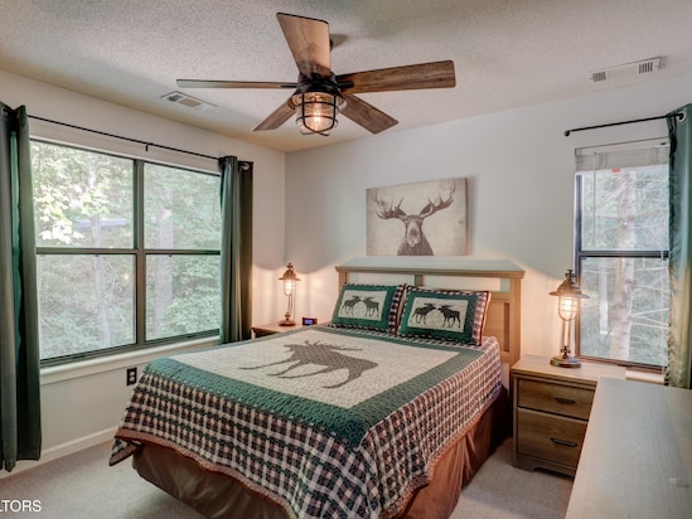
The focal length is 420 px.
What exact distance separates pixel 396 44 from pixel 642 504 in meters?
2.12

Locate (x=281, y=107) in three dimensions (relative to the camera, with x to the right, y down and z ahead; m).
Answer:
(-0.33, -0.77, 2.15)

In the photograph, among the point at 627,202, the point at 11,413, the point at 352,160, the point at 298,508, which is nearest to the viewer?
the point at 298,508

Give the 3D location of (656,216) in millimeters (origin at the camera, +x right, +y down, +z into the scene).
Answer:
(2016, -282, 2825)

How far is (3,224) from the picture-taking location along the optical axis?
7.88ft

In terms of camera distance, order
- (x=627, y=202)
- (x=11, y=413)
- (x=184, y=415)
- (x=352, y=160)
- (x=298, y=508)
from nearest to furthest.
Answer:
(x=298, y=508) < (x=184, y=415) < (x=11, y=413) < (x=627, y=202) < (x=352, y=160)

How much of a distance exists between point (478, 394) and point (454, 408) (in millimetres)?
401

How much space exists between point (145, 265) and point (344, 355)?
1848 mm

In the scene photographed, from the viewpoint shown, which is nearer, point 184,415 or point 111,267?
point 184,415

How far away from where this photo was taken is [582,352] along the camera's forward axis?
9.96 ft

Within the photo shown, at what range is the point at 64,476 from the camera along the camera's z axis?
252 cm

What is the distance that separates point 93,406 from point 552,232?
3520mm

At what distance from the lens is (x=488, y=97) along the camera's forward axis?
3.00m

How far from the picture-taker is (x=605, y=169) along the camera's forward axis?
2.97 m

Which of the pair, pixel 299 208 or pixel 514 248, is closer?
pixel 514 248

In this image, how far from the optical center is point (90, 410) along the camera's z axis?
294cm

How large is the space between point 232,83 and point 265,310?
283 centimetres

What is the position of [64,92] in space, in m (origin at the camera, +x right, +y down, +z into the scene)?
(-1.88, -1.12, 2.79)

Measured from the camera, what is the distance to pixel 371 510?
1.49 meters

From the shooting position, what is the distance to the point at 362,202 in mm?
4057

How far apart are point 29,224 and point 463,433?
283cm

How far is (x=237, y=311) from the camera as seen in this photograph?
3775 millimetres

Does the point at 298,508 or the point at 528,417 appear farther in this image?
the point at 528,417
